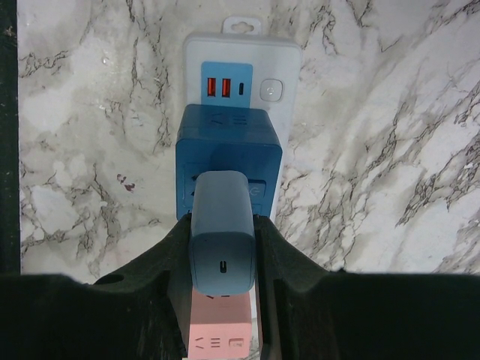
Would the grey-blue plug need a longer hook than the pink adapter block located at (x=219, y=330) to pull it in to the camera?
No
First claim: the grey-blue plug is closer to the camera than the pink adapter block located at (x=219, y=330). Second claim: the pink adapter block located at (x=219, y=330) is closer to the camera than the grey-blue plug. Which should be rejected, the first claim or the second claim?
The second claim
